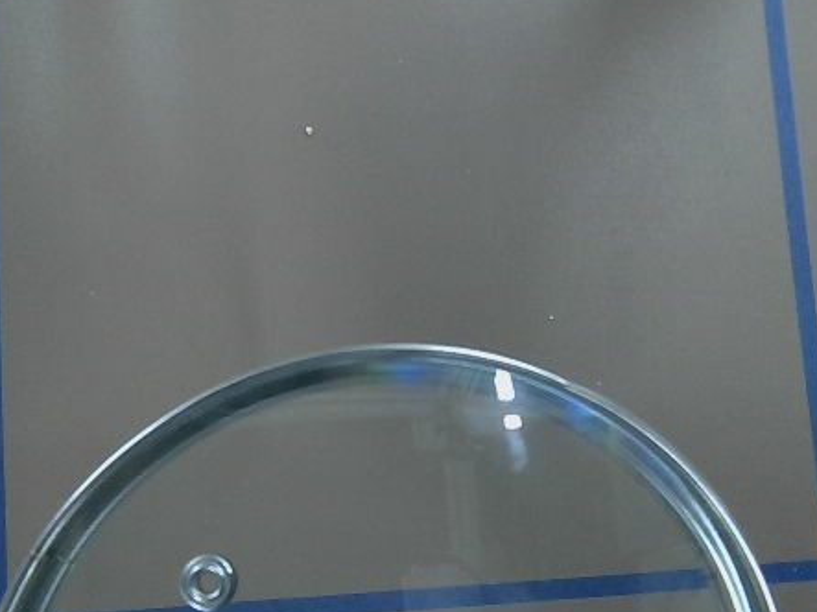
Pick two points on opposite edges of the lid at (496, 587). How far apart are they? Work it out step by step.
Actual size ≈ 18.3 cm
Edges: (13, 587), (764, 587)
Apparent size = 764 − 13 = 751 px
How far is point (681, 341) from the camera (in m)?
0.42
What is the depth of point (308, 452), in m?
0.40
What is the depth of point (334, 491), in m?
0.40
